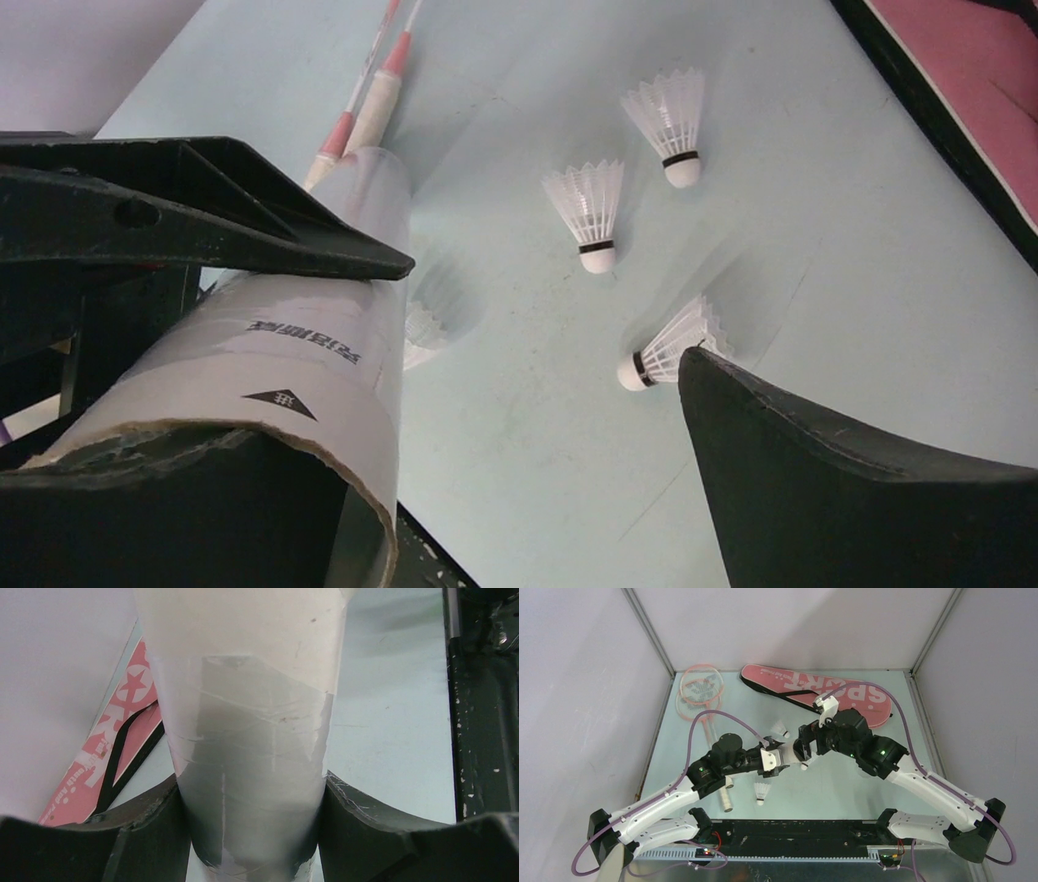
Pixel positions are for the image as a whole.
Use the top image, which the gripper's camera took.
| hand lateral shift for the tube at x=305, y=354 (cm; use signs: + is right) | -4.6 |
